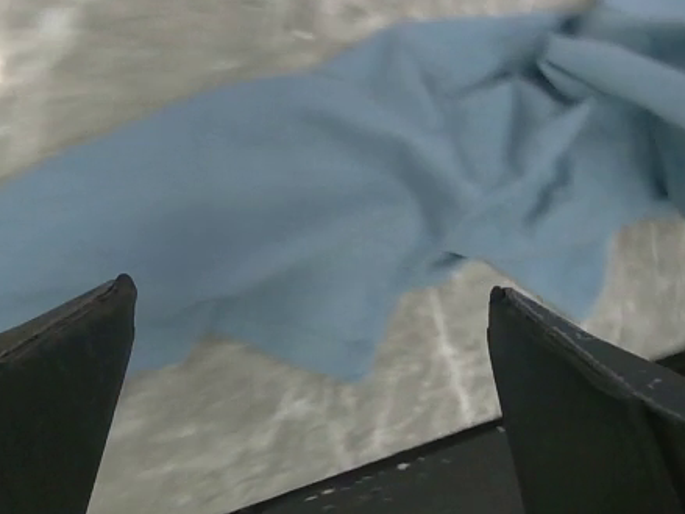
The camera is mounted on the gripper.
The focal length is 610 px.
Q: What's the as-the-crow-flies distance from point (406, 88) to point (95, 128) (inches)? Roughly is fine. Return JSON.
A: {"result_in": 7}
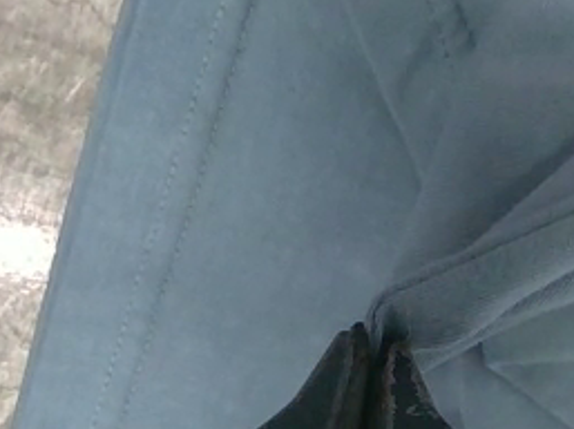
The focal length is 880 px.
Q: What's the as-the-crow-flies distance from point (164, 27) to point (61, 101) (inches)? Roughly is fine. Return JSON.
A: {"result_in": 1}
